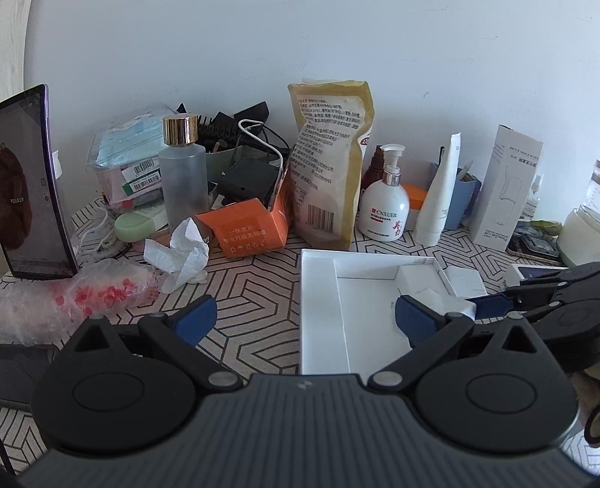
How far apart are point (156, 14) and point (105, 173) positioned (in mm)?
366

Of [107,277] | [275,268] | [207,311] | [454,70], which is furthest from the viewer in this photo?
[454,70]

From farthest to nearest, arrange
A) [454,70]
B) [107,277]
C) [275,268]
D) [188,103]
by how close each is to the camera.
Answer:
[188,103]
[454,70]
[275,268]
[107,277]

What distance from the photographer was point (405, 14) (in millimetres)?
354

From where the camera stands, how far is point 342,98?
293 millimetres

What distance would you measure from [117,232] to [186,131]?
0.170 m

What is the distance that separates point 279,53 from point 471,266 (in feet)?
1.571

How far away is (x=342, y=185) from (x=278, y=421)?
0.291 meters

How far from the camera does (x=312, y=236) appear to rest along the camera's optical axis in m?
0.377

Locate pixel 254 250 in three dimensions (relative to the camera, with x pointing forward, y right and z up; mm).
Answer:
(351, -62, -23)

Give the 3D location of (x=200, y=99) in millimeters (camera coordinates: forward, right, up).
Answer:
(464, -195, 251)

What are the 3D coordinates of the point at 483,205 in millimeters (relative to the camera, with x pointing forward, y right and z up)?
(424, 320, 47)

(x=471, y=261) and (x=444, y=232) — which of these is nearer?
(x=471, y=261)

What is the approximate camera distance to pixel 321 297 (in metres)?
0.273

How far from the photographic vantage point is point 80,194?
0.575 metres

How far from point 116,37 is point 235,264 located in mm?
558

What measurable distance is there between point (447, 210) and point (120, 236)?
477 millimetres

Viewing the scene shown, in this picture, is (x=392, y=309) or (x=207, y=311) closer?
(x=207, y=311)

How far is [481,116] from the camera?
42.4 centimetres

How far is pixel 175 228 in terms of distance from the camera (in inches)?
12.59

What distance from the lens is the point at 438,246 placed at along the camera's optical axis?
429 mm

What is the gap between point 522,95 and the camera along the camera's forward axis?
1.256 ft
